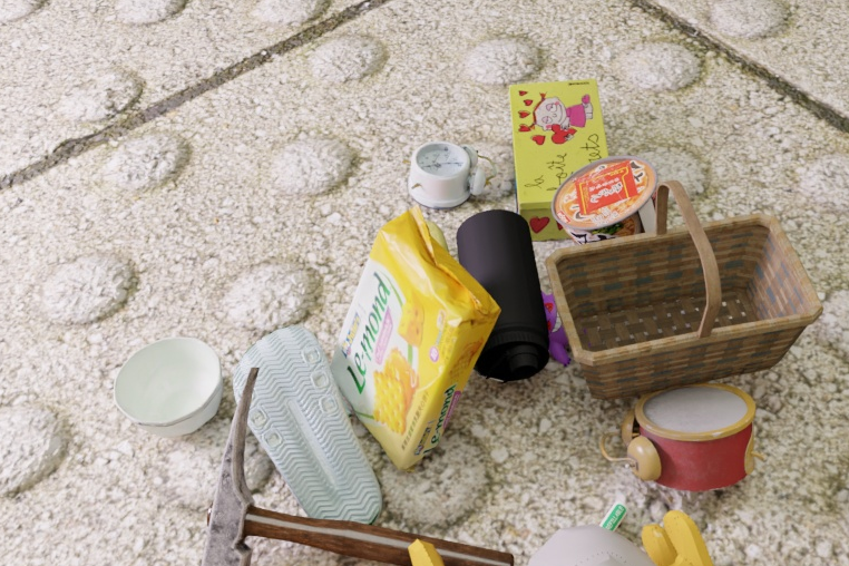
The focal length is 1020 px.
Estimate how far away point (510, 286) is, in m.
1.076
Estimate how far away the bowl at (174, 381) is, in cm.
111.9
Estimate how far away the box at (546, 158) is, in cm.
130.3
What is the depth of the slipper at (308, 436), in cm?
107.5
